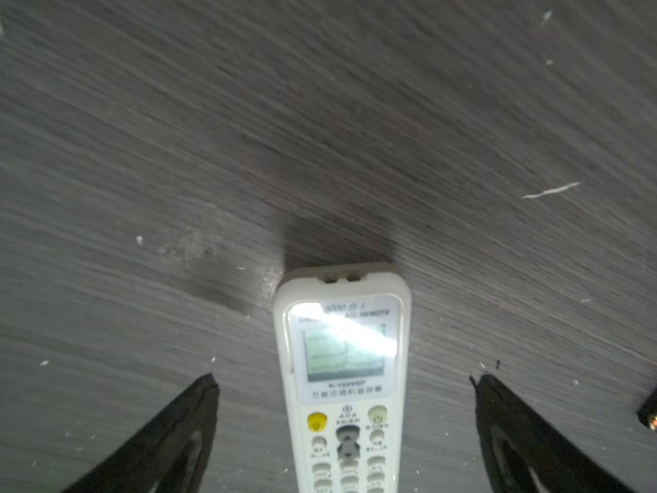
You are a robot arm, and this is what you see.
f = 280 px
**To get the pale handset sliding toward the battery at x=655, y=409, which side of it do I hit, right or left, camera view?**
left

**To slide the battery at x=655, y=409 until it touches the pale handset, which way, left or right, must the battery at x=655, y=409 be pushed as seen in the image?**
left

